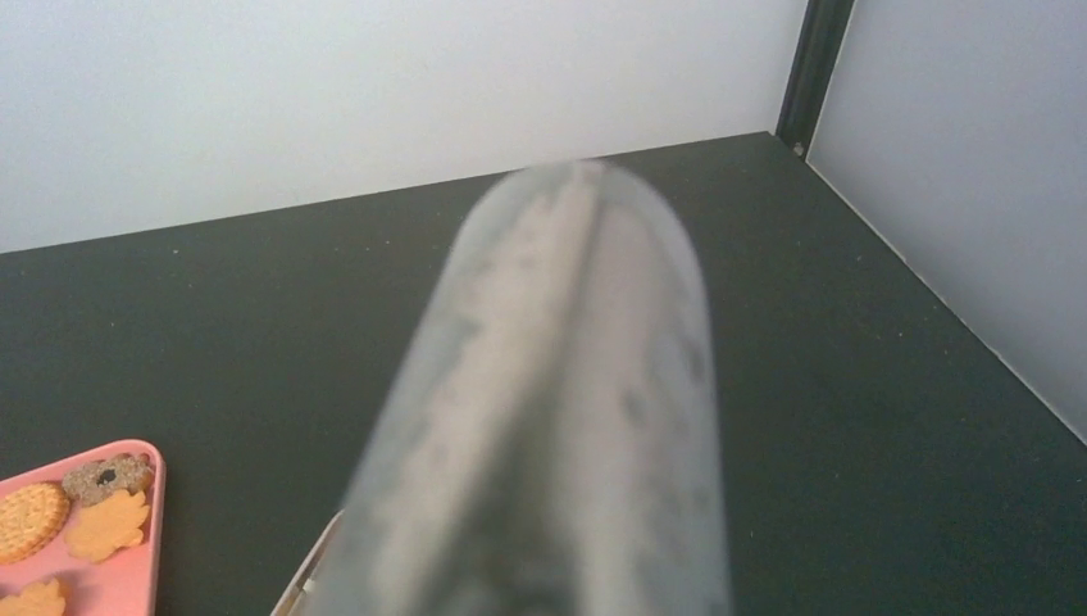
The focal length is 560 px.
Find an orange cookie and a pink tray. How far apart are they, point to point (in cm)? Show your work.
Orange cookie: at (35, 506), depth: about 32.9 cm
Pink tray: at (110, 587), depth: about 30.0 cm
Offset across the image: about 7.5 cm
Depth offset = 32.9 - 30.0 = 2.9 cm
Straight-line distance = sqrt(offset across the image^2 + depth offset^2) = sqrt(7.5^2 + 2.9^2) = 8.0 cm
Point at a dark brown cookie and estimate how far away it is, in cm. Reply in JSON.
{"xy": [100, 478], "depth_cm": 34.2}
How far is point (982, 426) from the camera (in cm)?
33.5
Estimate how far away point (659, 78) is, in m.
0.561
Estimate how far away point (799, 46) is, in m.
0.554
